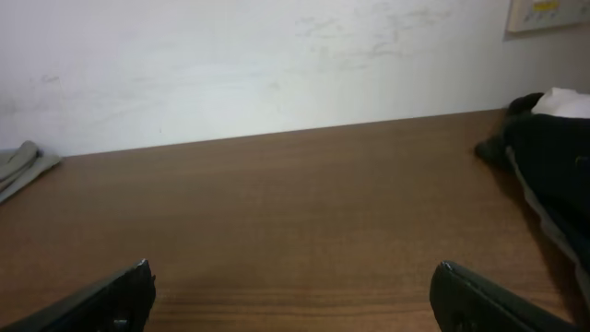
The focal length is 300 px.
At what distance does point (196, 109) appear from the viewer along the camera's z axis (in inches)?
24.73

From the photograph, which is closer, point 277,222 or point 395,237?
point 395,237

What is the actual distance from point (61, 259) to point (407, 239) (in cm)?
43.3

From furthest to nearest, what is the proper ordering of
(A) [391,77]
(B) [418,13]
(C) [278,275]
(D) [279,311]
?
(A) [391,77]
(B) [418,13]
(C) [278,275]
(D) [279,311]

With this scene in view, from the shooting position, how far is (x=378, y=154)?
0.502 metres

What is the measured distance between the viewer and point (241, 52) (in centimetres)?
57.2

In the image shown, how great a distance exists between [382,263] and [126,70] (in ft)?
1.941

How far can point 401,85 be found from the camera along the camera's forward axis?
586 mm

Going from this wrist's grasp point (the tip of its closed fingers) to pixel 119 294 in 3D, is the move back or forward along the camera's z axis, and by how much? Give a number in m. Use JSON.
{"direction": "back", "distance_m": 0.018}

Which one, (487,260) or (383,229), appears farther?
(383,229)

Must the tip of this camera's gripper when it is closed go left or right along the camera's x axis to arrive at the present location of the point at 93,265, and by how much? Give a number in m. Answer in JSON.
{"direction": "left", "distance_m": 0.246}

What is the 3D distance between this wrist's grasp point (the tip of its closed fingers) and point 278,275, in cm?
23.2

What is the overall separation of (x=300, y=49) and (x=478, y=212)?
405 millimetres

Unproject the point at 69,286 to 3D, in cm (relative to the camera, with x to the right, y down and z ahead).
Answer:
(-25.7, 14.0, 34.2)

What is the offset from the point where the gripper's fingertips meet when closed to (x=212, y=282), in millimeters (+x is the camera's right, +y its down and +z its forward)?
(-85, 90, 222)

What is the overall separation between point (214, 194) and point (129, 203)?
14.3 centimetres

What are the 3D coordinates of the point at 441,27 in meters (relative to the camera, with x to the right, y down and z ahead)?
(0.267, -0.248, 0.533)

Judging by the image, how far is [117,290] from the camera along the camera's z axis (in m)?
0.076

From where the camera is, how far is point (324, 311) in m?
0.269

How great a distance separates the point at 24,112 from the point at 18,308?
514 millimetres

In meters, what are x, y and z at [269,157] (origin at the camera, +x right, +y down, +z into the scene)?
(-0.042, -0.014, 0.552)

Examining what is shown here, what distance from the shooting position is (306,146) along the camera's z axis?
1.865 ft

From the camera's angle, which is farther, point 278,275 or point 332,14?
point 332,14

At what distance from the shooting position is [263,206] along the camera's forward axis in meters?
0.423

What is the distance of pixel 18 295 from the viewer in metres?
0.342

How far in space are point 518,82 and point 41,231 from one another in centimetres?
86.2

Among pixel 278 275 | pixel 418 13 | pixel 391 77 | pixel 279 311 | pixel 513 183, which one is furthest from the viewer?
pixel 391 77
